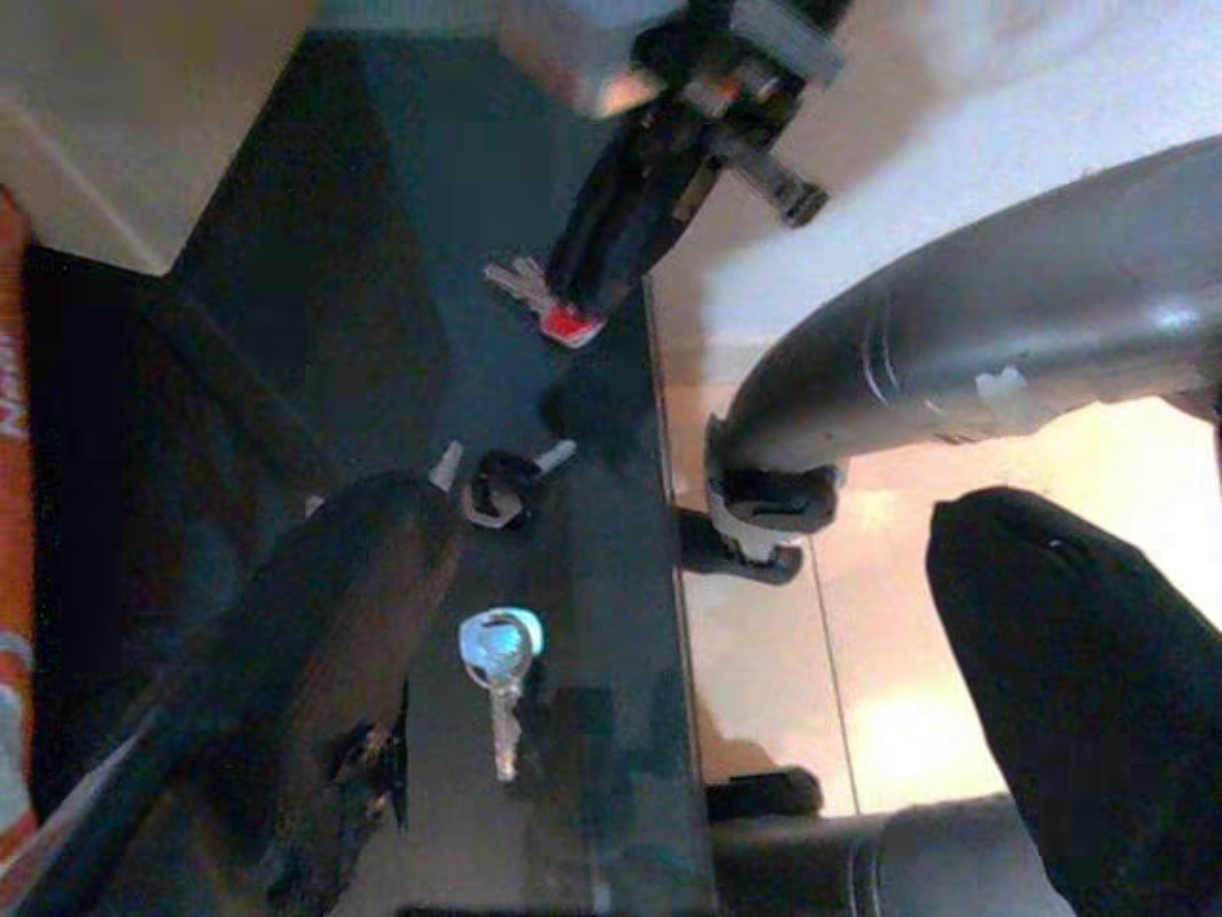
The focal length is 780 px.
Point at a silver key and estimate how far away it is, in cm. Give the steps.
Location: (501, 671)
Edges: (502, 608), (502, 780)
Size in pixels = 780 - 608 = 172 px
Physical size ~ 5.6 cm
Distance = focal length * physical size / size in pixels = 780 * 5.6 / 172 = 25.4 cm
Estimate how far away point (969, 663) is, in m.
0.09
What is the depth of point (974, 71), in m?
0.51
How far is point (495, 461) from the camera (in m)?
0.28
